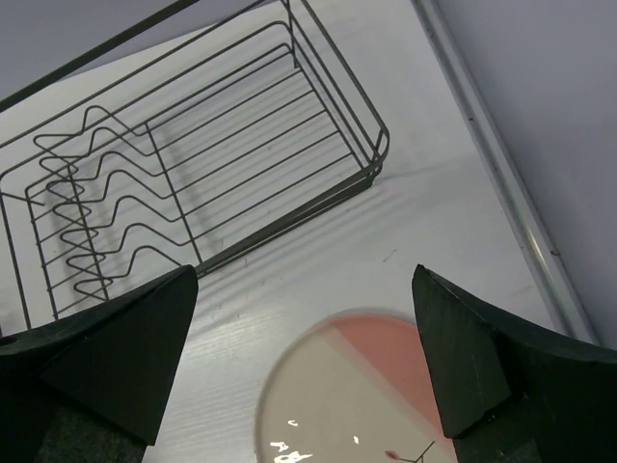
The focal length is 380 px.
Question: Which object lies further away from the lens, the spot at pixel x=23, y=212 or the spot at pixel x=282, y=414?
Answer: the spot at pixel x=23, y=212

Question: What distance separates the spot at pixel x=542, y=316 from the camera?
Answer: 0.347 meters

Question: between the spot at pixel x=147, y=432 and the spot at pixel x=76, y=163 which is further from camera
Answer: the spot at pixel x=76, y=163

Question: How far apart, point to point, are the spot at pixel x=282, y=414 and the spot at pixel x=107, y=158?
Answer: 0.365 meters

Question: For the spot at pixel x=107, y=158 and the spot at pixel x=377, y=367, which is farther from the camera?
Answer: the spot at pixel x=107, y=158

